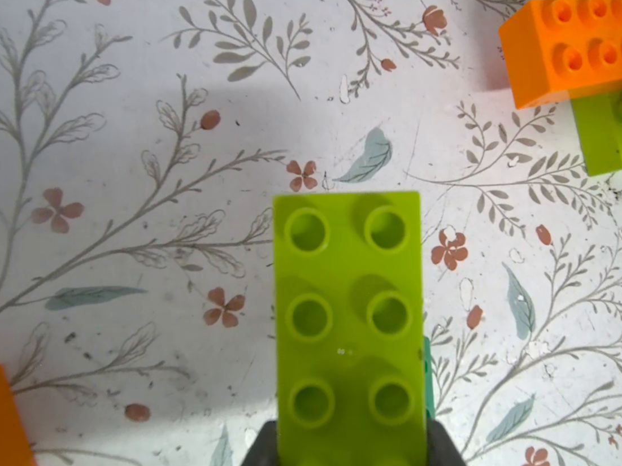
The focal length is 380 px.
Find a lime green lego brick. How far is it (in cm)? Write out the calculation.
Position in the image: (347, 239)
Opposite edges: (277, 355), (423, 352)
Span in the image = sqrt((423 - 277)^2 + (355 - 352)^2) = 146 px
Actual span: about 2.8 cm
Distance = focal length * actual span / span in the image = 380 * 2.8 / 146 = 7.3 cm
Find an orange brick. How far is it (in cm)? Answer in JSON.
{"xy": [584, 43], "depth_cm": 13.7}
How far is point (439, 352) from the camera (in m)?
0.154
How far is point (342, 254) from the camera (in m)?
0.075
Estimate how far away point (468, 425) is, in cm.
15.5
